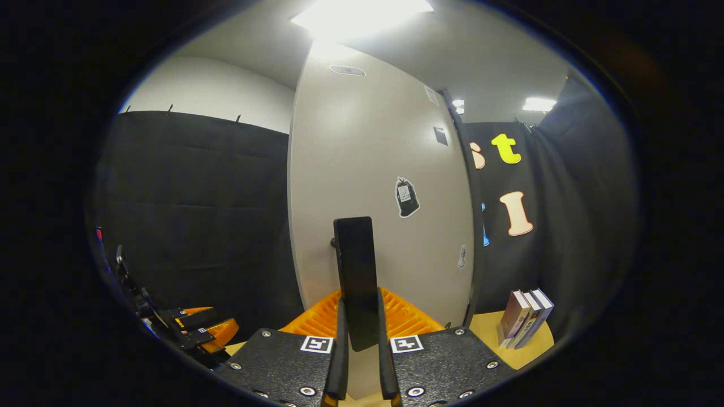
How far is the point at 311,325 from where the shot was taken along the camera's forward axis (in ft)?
0.275

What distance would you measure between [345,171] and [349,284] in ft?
0.347

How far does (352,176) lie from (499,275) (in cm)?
99.0

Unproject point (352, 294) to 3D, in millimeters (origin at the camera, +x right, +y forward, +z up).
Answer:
(-7, 126, -77)

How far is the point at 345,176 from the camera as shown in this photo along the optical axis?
155 millimetres

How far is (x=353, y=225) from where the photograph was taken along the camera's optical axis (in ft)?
0.414

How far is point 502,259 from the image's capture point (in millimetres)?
697

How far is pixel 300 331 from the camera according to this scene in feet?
0.250

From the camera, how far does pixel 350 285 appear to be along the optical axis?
126 millimetres

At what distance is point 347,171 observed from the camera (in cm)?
15.5

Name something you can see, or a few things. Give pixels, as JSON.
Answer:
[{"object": "door", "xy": [373, 169]}]

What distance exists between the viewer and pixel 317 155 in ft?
0.478

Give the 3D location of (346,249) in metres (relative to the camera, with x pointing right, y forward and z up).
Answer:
(-0.011, 0.127, -0.034)
